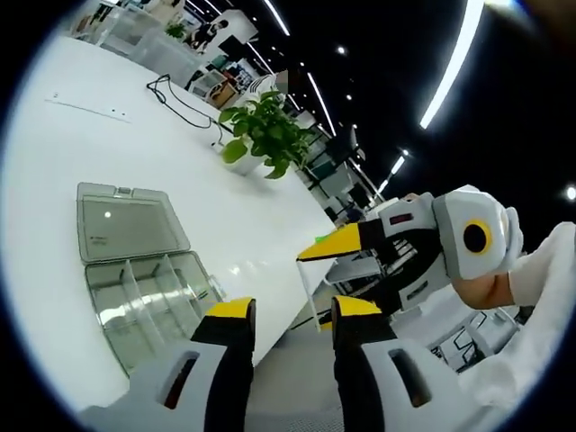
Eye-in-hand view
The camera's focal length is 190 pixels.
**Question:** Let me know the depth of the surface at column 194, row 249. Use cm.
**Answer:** approx. 28.7 cm

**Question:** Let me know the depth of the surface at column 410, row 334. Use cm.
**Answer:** approx. 150.8 cm

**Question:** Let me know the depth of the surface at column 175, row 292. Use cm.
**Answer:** approx. 20.4 cm

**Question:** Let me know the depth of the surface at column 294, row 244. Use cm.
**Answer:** approx. 67.0 cm

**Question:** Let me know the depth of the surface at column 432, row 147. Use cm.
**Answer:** approx. 275.9 cm

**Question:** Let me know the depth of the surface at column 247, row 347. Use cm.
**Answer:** approx. 6.7 cm

